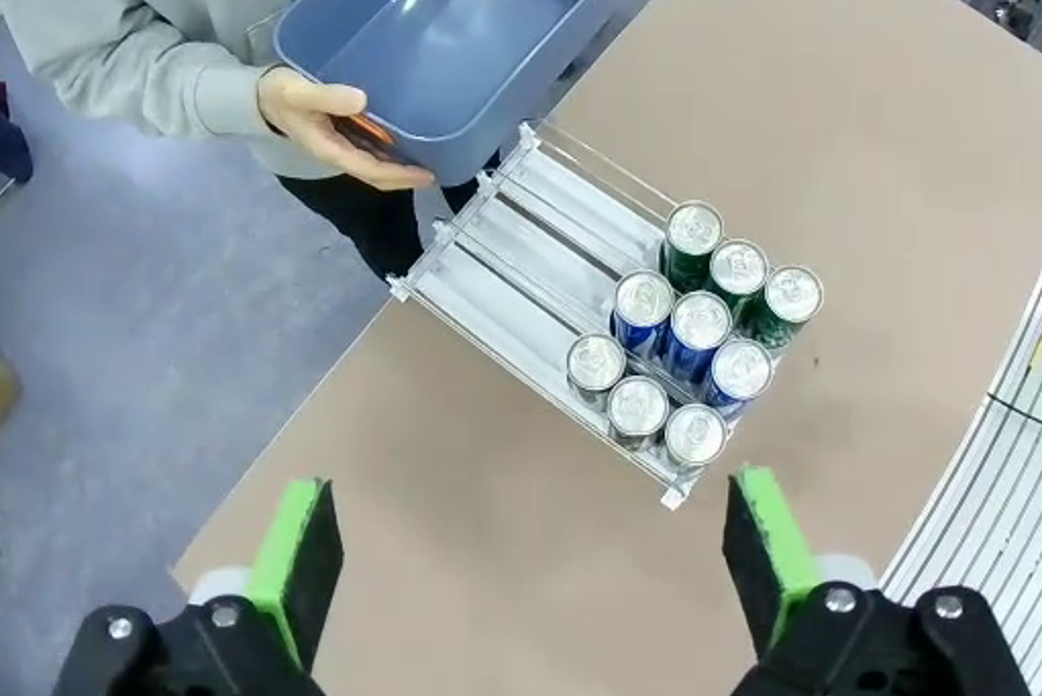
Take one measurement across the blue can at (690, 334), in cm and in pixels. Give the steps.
Actual size ≈ 4.5 cm
Edges: (671, 323), (717, 349)
Apparent size = √((717 − 671)² + (349 − 323)²) = 53 px
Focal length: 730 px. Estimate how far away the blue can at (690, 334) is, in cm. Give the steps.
Distance from the camera = focal length × actual size / apparent size = 730 × 4.5 / 53 = 62.0 cm
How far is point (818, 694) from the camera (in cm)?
7.8
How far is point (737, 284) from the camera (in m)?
0.61
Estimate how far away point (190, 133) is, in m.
0.59
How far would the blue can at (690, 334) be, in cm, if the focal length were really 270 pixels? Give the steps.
Distance from the camera = focal length × actual size / apparent size = 270 × 4.5 / 53 = 22.9 cm
